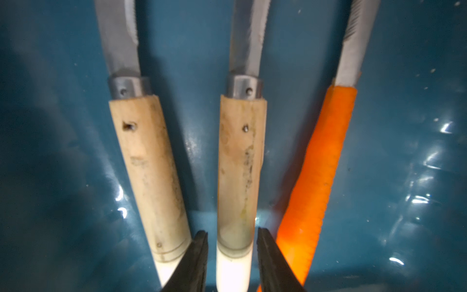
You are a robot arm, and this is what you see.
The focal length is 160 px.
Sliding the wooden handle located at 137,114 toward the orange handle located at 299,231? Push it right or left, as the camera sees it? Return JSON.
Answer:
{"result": "right"}
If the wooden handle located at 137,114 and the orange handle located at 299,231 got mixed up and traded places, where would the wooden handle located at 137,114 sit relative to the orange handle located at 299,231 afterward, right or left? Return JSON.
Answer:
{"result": "right"}
